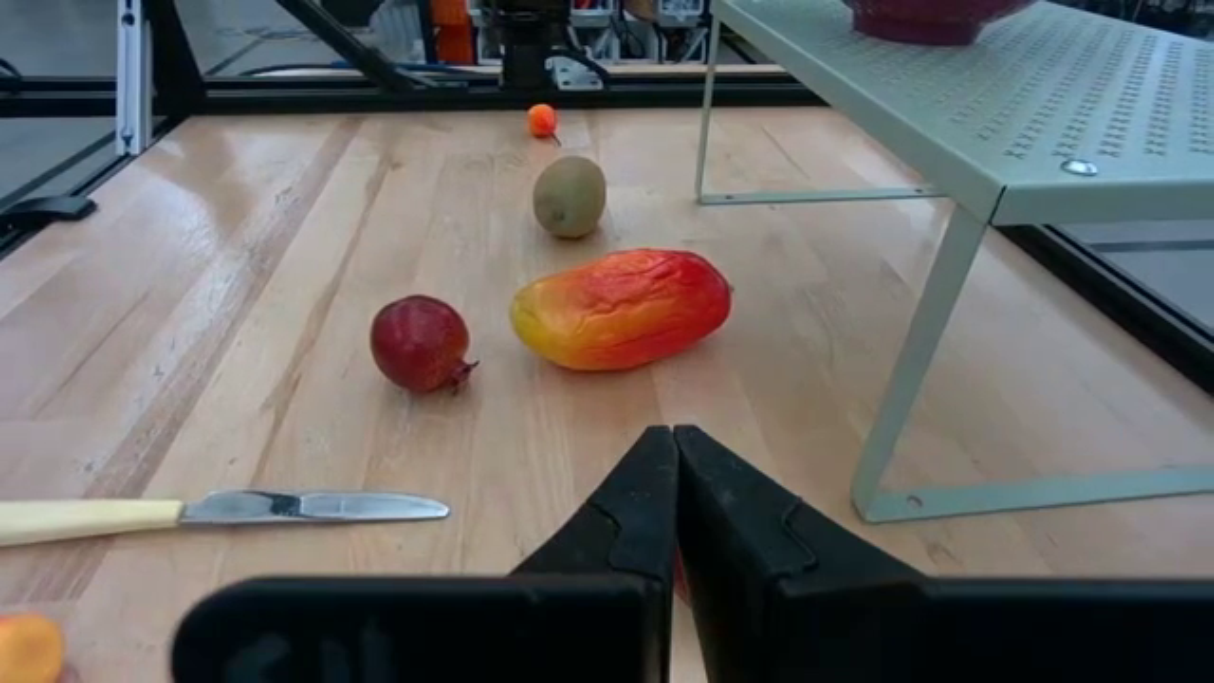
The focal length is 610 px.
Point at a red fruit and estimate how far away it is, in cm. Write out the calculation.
Location: (420, 331)
Endpoints: (414, 296), (426, 392)
Apparent span = sqrt((426 - 414)**2 + (392 - 296)**2) = 97 px
Physical span ~ 4.9 cm
Depth = focal length * physical span / apparent span = 610 * 4.9 / 97 = 30.8 cm
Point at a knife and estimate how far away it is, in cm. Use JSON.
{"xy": [35, 520], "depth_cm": 24.5}
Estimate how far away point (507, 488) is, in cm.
27.5
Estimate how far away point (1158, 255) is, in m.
0.42
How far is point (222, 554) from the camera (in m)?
0.25
